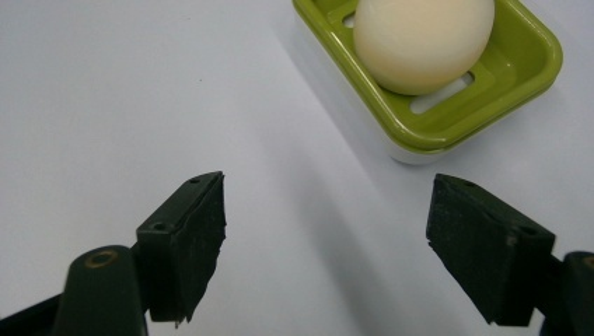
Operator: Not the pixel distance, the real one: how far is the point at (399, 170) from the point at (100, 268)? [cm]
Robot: 14.8 cm.
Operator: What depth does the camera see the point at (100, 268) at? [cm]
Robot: 6.2 cm.
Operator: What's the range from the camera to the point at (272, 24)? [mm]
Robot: 205 mm.
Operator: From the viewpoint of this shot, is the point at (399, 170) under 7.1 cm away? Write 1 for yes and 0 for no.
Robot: 0
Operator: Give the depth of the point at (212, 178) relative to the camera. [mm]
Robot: 90 mm.
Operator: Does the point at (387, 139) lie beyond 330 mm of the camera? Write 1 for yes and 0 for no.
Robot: 0
